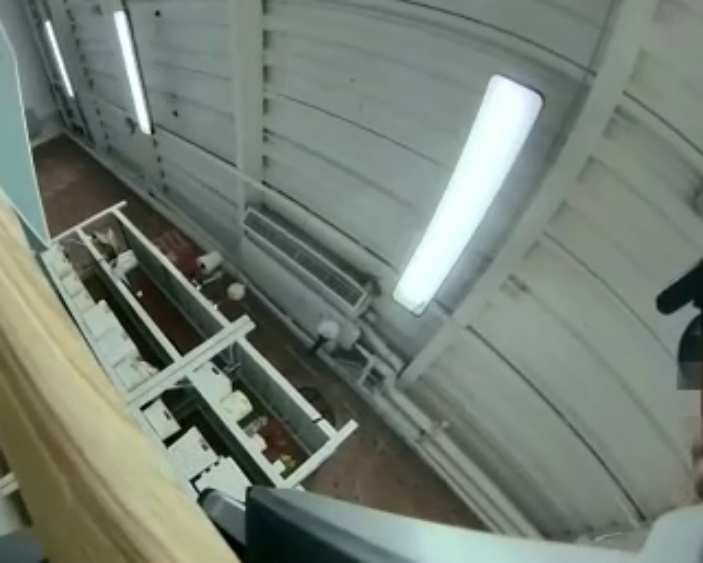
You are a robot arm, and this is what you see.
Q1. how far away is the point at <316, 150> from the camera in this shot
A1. 235.5 centimetres.

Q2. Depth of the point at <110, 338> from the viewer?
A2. 183.5 centimetres.

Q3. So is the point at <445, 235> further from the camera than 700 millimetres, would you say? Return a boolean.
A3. True

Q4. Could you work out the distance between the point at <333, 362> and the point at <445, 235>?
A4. 166.1 centimetres.

